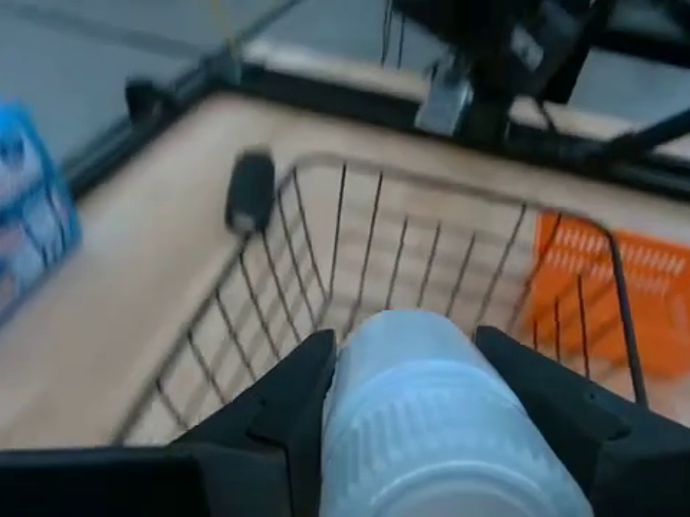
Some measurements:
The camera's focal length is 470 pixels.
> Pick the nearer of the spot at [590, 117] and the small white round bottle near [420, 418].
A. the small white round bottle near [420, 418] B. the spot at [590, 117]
A
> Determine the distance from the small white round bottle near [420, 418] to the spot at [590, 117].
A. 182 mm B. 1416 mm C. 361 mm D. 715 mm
D
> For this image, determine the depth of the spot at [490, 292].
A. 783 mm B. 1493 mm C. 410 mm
C
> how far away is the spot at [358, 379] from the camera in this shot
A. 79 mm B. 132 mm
A
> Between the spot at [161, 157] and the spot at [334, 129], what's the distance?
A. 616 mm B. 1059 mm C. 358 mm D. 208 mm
D
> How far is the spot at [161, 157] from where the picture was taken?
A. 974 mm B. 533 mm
B
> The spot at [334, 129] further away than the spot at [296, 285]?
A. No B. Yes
B
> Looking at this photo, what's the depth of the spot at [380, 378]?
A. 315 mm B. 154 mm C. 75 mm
C
